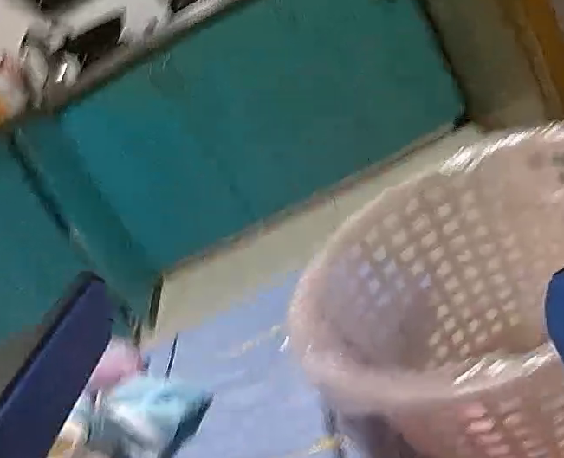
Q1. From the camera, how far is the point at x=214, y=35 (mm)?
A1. Around 1641 mm.

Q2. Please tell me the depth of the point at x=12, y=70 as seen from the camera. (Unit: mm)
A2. Somewhere near 2022 mm.

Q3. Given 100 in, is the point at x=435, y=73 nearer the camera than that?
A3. Yes

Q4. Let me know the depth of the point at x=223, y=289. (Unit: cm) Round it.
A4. Approximately 170 cm.

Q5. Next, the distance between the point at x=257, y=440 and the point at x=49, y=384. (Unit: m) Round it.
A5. That's roughly 0.30 m.

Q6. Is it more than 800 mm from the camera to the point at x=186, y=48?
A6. Yes

